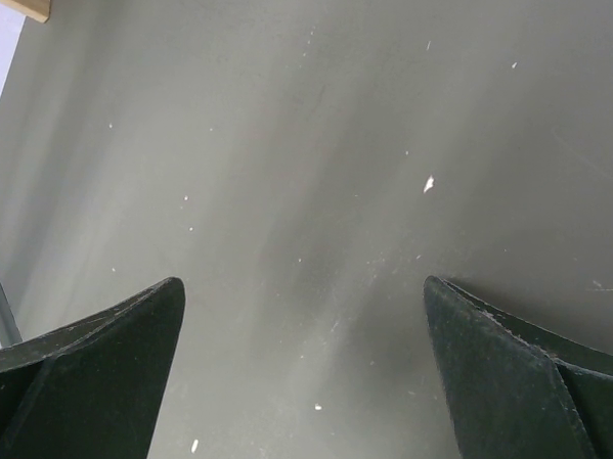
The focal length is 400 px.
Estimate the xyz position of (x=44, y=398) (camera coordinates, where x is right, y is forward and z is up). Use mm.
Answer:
(-47, 71, -30)

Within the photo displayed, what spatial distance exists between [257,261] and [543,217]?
0.432 feet

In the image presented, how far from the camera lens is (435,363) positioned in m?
0.147

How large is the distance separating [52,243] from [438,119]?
0.361 m

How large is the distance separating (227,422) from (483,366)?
15.3 cm

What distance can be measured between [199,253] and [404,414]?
145mm

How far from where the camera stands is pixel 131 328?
10.5 centimetres

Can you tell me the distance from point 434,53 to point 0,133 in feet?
1.857

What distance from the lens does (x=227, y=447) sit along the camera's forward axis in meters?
0.204

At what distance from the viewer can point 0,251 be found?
457 mm

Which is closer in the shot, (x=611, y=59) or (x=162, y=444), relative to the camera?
(x=611, y=59)

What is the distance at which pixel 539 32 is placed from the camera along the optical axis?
0.139 meters

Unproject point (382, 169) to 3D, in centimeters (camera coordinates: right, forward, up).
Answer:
(3.2, 17.1, 2.6)

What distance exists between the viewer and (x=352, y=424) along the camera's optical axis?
0.164 m

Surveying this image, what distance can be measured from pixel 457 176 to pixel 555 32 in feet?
0.191

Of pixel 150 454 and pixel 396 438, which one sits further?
pixel 150 454

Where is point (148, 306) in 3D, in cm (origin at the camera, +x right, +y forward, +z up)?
(-4.5, 11.6, -2.2)

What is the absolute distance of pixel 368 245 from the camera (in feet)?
0.558

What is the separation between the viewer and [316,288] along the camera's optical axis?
0.184 meters

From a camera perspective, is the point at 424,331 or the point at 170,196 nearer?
the point at 424,331

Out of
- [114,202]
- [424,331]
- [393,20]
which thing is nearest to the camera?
[424,331]

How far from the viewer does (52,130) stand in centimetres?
40.6

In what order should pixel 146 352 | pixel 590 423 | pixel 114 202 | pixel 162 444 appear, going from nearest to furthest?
pixel 590 423
pixel 146 352
pixel 162 444
pixel 114 202
